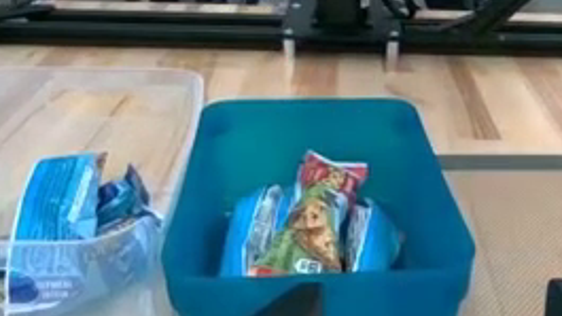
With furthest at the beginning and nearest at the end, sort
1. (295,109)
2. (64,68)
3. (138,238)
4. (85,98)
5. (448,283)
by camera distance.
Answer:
(64,68) → (85,98) → (295,109) → (138,238) → (448,283)

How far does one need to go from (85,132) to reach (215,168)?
18.1 cm

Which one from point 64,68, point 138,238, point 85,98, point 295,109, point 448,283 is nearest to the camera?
point 448,283

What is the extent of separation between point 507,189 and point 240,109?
0.614ft

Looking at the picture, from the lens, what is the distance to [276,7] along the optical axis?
2.745 feet

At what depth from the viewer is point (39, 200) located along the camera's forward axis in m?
0.349

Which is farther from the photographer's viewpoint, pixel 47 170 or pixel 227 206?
pixel 227 206

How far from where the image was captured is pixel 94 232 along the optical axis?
0.362m

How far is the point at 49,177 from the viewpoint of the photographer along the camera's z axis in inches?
14.58

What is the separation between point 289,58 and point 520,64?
9.36 inches

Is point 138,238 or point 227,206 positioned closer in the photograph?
point 138,238

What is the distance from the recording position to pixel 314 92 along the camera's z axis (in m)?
0.625

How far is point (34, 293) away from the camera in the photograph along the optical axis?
30.1cm

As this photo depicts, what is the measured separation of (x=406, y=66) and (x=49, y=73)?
337 millimetres

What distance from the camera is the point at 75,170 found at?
1.255 ft

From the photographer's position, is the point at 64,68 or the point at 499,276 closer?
the point at 499,276

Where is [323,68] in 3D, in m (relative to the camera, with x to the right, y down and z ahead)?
(0.044, -0.087, 0.682)

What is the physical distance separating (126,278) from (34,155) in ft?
0.814

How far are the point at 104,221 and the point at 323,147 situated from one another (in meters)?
0.134

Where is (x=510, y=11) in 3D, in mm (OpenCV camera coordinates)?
(244, -156, 712)

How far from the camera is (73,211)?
355 mm

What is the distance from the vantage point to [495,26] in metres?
0.725

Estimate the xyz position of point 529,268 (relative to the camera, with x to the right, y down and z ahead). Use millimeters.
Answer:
(139, 62, 369)
